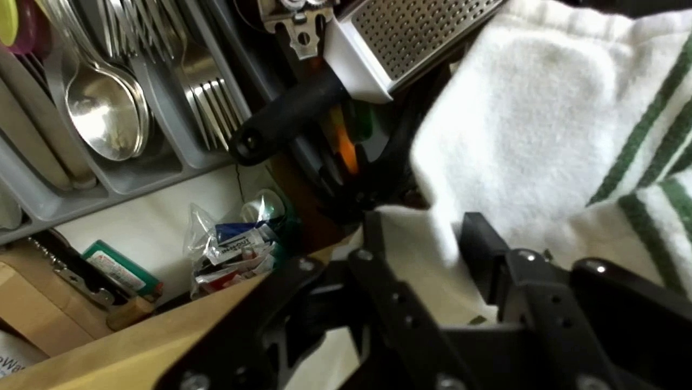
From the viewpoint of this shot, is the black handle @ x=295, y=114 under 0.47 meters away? yes
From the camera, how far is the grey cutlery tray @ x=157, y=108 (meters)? Its depth is about 0.287 meters.
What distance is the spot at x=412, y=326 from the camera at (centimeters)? About 8.7 centimeters.
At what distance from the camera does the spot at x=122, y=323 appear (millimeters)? Around 412 millimeters.
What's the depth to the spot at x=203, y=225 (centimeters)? That's 36.9 centimeters.
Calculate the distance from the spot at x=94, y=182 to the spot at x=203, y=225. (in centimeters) 9.3 centimeters
